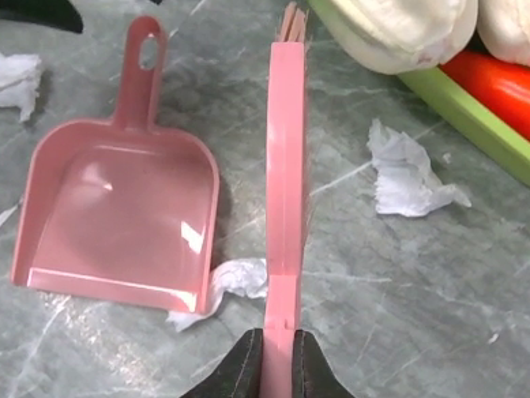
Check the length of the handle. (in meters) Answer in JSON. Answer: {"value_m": 0.081}
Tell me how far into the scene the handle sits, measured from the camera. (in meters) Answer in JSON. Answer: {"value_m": 0.399}
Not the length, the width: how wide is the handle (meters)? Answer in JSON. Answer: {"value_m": 0.027}
